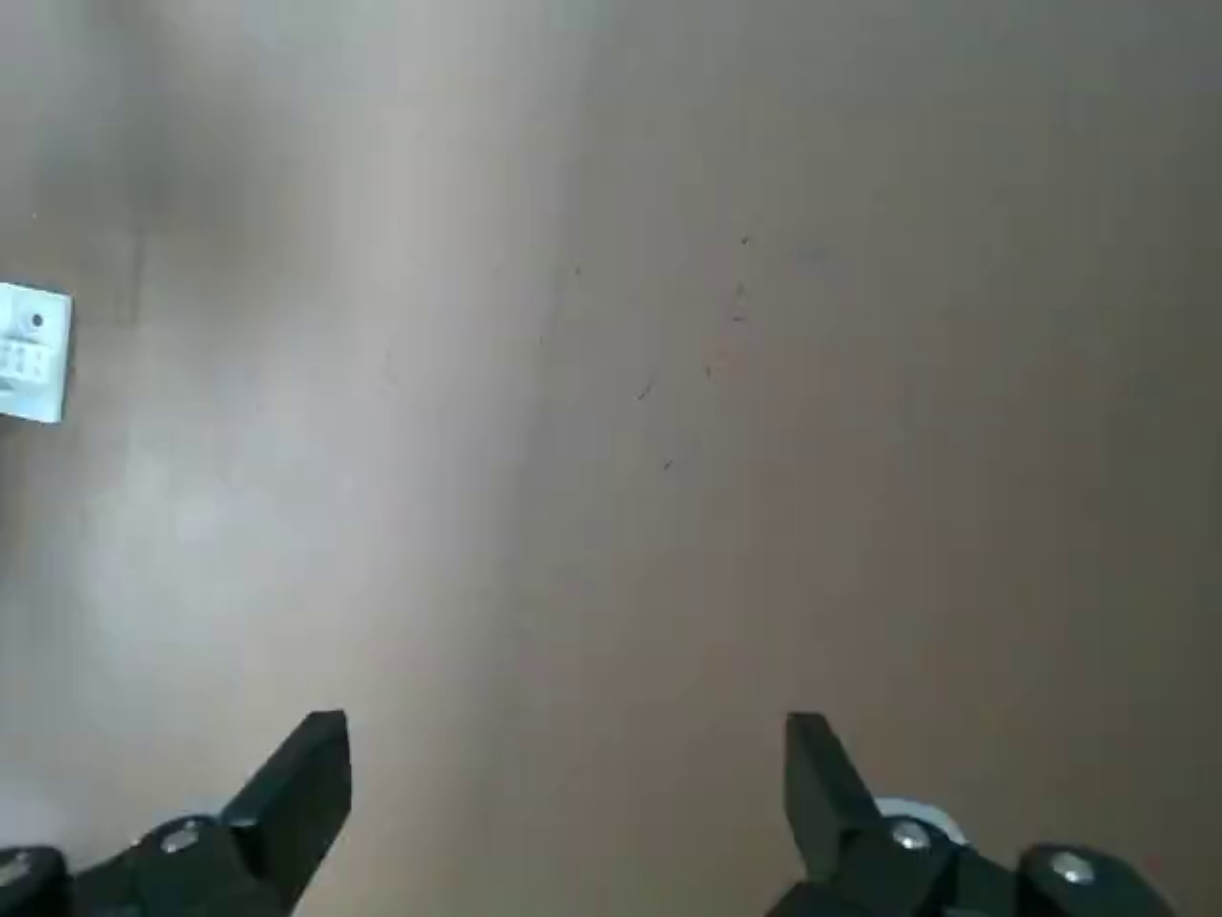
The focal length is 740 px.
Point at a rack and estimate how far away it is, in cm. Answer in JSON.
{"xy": [27, 354], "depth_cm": 56.3}
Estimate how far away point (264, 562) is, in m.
0.581
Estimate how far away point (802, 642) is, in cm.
56.8
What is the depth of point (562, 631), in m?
0.576
